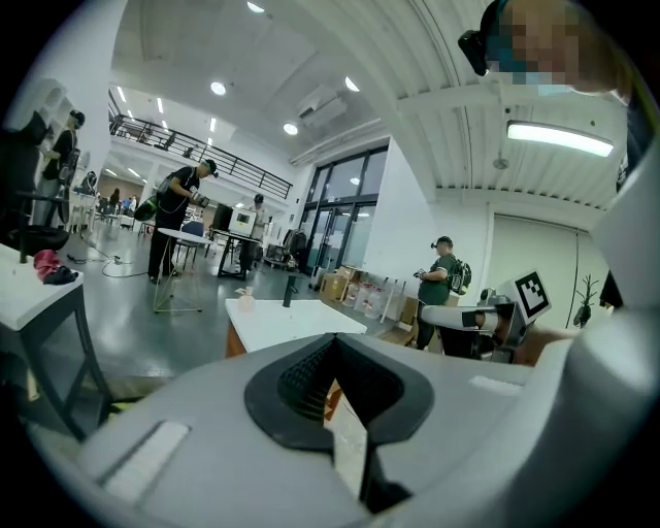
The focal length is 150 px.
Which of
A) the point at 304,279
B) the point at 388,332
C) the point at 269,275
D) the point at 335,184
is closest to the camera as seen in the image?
the point at 388,332

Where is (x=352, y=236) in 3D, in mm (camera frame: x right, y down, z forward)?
(554, -627, 4222)

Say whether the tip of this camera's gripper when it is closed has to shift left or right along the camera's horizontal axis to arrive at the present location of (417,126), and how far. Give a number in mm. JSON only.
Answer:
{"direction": "right", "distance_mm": 997}

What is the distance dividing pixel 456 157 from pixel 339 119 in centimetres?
429.0

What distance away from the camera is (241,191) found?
16.561 feet

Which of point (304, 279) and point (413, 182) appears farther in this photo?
point (304, 279)

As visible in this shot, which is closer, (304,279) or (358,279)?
(358,279)

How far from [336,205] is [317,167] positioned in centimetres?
250.7

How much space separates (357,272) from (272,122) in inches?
238.67

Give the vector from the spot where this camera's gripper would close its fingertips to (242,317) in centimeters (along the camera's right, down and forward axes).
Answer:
(-37.2, 18.3, 45.4)

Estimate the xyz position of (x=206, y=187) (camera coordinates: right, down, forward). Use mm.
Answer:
(-4536, -2623, 4438)

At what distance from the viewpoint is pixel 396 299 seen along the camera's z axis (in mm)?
2606

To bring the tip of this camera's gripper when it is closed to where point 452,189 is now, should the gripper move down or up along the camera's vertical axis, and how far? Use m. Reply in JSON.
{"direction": "up", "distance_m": 1.375}

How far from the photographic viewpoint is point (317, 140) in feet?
16.90

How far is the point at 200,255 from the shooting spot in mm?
3176

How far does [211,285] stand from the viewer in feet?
6.04

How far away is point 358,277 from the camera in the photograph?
128.70 inches

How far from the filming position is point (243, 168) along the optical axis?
499.1 centimetres

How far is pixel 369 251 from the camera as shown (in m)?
3.41

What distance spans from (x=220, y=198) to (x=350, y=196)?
5.01 meters

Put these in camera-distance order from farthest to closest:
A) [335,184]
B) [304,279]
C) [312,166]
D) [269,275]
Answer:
[312,166] > [335,184] > [304,279] > [269,275]

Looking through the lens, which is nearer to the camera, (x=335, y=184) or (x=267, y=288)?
(x=267, y=288)

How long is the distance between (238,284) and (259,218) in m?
1.41

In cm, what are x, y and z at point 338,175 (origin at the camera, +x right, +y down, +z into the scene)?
(23.6, -293.4, 506.5)

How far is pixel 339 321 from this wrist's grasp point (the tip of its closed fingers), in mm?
794

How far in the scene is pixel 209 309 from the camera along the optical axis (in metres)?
1.26

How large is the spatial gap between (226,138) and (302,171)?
11.037 ft
